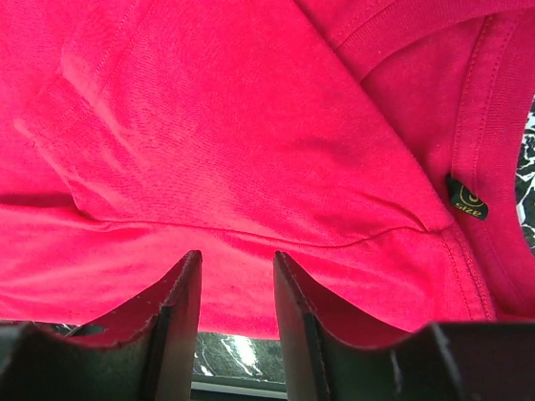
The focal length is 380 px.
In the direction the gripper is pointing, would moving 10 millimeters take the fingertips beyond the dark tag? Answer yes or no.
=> no
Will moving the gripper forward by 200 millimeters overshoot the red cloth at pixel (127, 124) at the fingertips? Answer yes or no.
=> yes
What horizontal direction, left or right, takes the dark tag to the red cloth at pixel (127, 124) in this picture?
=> left
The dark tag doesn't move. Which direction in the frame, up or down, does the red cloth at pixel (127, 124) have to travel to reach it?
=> down
